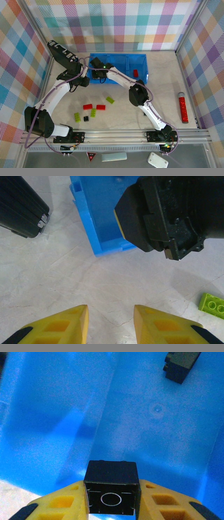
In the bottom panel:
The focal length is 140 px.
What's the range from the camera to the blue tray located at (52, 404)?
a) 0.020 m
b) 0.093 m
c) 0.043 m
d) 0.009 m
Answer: b) 0.093 m
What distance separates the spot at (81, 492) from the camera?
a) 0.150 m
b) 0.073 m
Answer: b) 0.073 m
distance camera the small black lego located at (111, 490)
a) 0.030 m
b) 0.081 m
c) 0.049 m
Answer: b) 0.081 m
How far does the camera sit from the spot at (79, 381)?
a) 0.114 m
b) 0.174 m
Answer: a) 0.114 m
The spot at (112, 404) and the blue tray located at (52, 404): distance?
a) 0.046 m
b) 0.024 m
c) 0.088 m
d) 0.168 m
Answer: c) 0.088 m
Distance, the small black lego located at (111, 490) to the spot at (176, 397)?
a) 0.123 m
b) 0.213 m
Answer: a) 0.123 m
